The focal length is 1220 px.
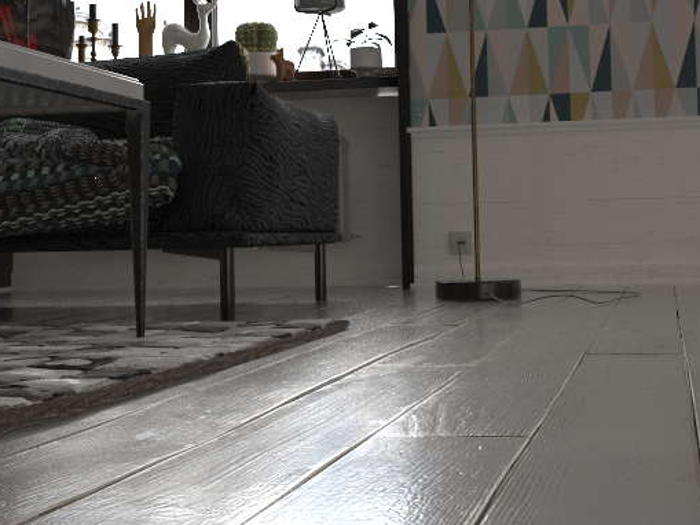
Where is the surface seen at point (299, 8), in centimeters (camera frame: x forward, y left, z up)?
(459, 19, 96)

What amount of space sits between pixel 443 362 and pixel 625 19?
9.01 ft

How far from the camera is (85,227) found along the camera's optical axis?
3.01 metres

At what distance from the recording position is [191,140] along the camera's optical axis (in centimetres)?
298

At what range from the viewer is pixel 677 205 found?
14.0ft

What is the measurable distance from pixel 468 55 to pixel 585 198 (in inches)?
26.9

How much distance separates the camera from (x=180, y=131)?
3011mm

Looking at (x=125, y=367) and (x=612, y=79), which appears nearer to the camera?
(x=125, y=367)

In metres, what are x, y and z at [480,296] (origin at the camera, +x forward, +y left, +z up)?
(3.54, -0.38, -0.10)

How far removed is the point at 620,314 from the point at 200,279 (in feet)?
8.27

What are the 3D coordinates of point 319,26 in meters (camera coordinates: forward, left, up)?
(36.61, 0.92, 7.15)

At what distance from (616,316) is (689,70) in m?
1.82

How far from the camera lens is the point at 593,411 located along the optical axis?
134cm

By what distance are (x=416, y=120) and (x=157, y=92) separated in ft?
4.15

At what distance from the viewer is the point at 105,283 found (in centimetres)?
513

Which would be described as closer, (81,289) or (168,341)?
(168,341)

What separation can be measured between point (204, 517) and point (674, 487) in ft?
1.18

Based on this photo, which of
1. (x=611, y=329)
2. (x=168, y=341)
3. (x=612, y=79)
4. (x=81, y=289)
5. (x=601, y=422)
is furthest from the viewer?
(x=81, y=289)

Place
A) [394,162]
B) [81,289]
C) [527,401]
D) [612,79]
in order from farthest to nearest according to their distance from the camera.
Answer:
[81,289], [394,162], [612,79], [527,401]

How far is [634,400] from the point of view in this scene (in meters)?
1.42

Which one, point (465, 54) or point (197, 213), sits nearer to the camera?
point (197, 213)

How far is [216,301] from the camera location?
12.6ft

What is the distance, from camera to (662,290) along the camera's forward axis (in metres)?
3.86
